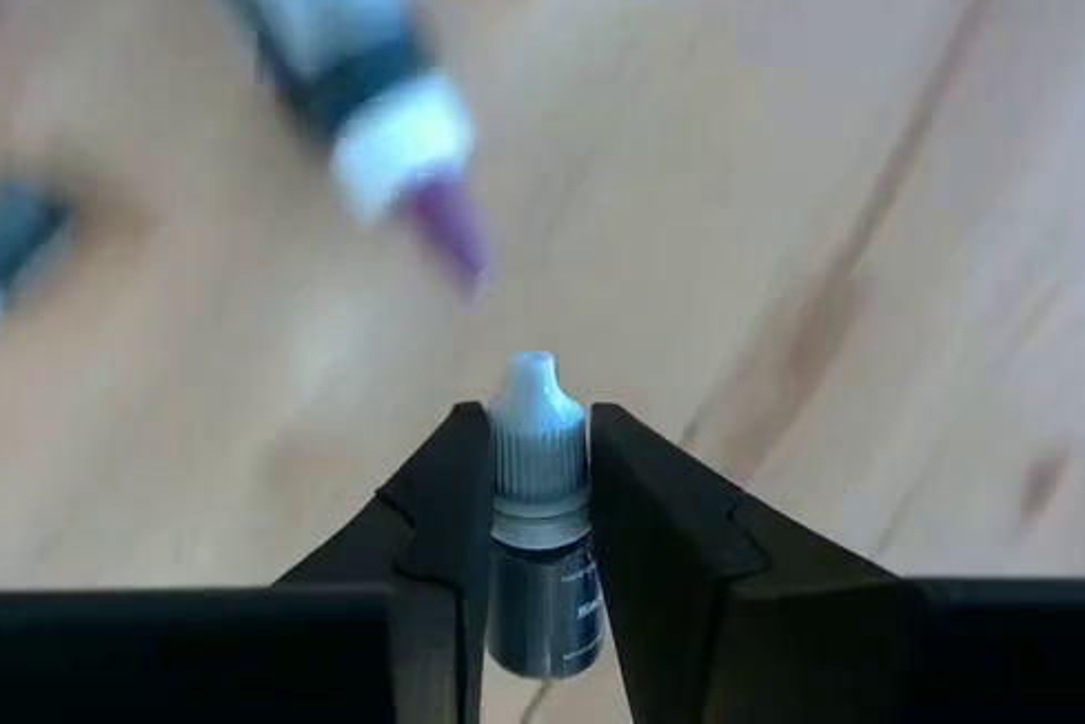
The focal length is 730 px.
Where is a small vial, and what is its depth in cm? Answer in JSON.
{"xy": [544, 598], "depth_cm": 10.3}
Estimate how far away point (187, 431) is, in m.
0.166
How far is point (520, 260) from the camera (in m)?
0.173
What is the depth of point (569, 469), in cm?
9.8
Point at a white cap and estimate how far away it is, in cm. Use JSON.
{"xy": [407, 136], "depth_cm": 14.4}
